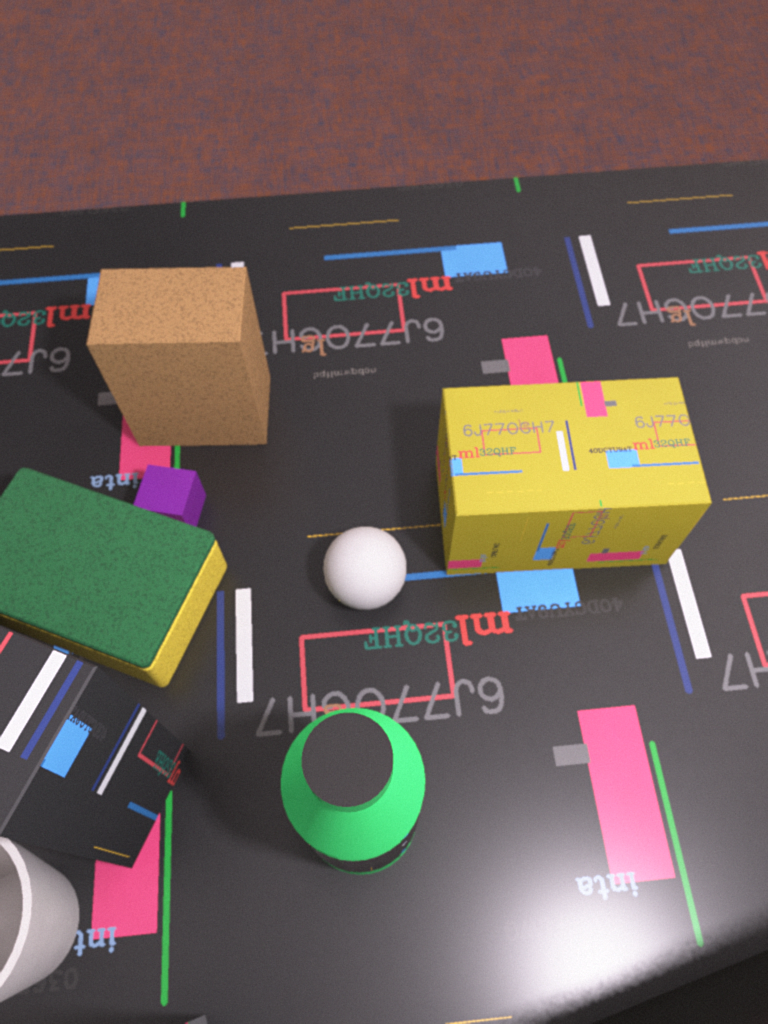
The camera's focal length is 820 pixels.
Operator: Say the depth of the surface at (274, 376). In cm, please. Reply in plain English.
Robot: It's 50.5 centimeters away.
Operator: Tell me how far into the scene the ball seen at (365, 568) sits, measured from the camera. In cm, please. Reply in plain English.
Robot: Somewhere near 40.1 centimeters.
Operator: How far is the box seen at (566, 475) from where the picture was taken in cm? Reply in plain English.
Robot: The camera is 38.8 centimeters from the box seen at (566, 475).
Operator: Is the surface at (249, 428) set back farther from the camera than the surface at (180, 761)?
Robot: yes
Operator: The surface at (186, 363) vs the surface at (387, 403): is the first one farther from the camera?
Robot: no
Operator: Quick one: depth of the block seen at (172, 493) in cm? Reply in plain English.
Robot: 43.7 centimeters, roughly.
